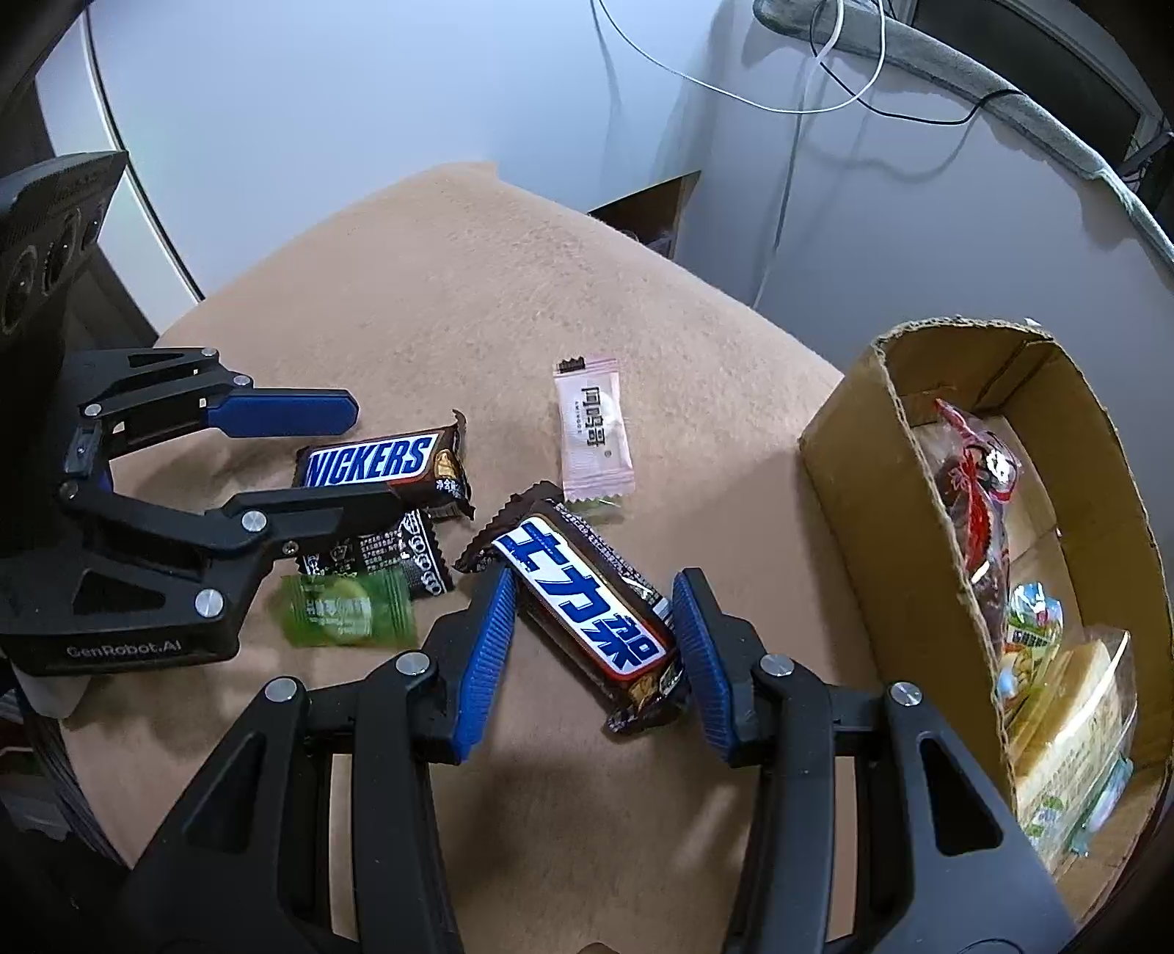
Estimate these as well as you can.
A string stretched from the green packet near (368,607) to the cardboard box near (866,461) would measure 15.6 centimetres.
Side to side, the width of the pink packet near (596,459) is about 2.0 centimetres.
